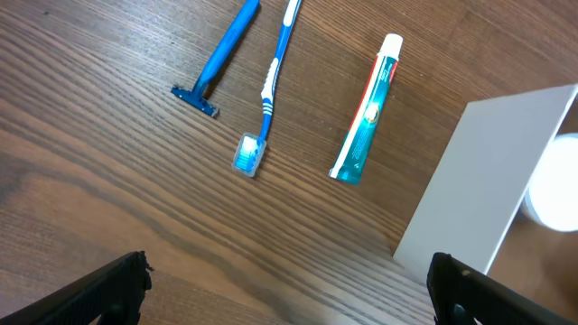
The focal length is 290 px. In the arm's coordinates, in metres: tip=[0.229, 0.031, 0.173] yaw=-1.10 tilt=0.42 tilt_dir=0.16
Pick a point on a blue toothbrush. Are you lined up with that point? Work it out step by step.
Blue toothbrush: pixel (251, 145)
Going straight down, the gripper lands at: (261, 187)
Error right in the image ≈ -0.010 m
Error up in the image ≈ 0.040 m
Image right, in the arm's axes = (cos(yaw), sin(yaw)) = (cos(-1.10), sin(-1.10)) = (0.454, -0.891)
Image up, in the arm's axes = (-sin(yaw), cos(yaw)) = (0.891, 0.454)
Move = error right × image right + error up × image up = -0.010 × (0.454, -0.891) + 0.040 × (0.891, 0.454) = (0.031, 0.027) m
New position = tip + move = (0.229, 0.031) + (0.031, 0.027) = (0.260, 0.058) m
Distance to move = √(0.031² + 0.027²) = 0.041 m
Lined up (within 0.02 m)? 0.041 ≥ 0.02, so no
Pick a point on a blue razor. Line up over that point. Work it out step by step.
Blue razor: pixel (191, 96)
Going straight down, the gripper lands at: (261, 187)
Error right in the image ≈ -0.062 m
Error up in the image ≈ 0.082 m
Image right, in the arm's axes = (cos(yaw), sin(yaw)) = (cos(-1.10), sin(-1.10)) = (0.454, -0.891)
Image up, in the arm's axes = (-sin(yaw), cos(yaw)) = (0.891, 0.454)
Move = error right × image right + error up × image up = -0.062 × (0.454, -0.891) + 0.082 × (0.891, 0.454) = (0.045, 0.092) m
New position = tip + move = (0.229, 0.031) + (0.045, 0.092) = (0.274, 0.123) m
Distance to move = √(0.045² + 0.092²) = 0.102 m
Lined up already (within 0.02 m)? 0.102 ≥ 0.02, so no
